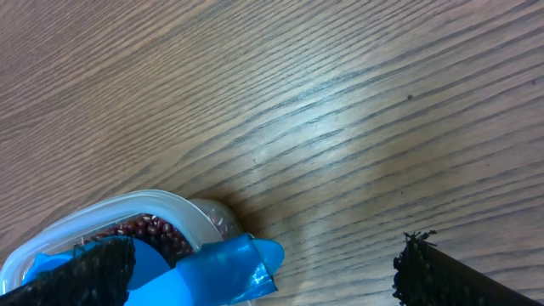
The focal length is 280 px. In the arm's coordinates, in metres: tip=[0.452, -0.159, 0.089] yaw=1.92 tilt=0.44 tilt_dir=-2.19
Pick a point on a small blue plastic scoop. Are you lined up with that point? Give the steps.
Small blue plastic scoop: pixel (222, 276)
Where the gripper would land: (306, 194)
Offset right in the picture ≈ -0.024 m
Offset up in the picture ≈ -0.018 m
Picture right, in the arm's axes = (cos(yaw), sin(yaw)) = (cos(1.92), sin(1.92)) = (-0.342, 0.940)
Picture up, in the arm's axes = (-sin(yaw), cos(yaw)) = (-0.940, -0.342)
Move = offset right * picture right + offset up * picture up = -0.024 * (-0.342, 0.940) + (-0.018) * (-0.940, -0.342) = (0.025, -0.016) m
Goal = tip + move = (0.452, -0.159) + (0.025, -0.016) = (0.477, -0.175) m
Length of the move = sqrt(0.025^2 + (-0.016)^2) = 0.030 m
Lined up (within 0.02 m)? 0.030 >= 0.02, so no
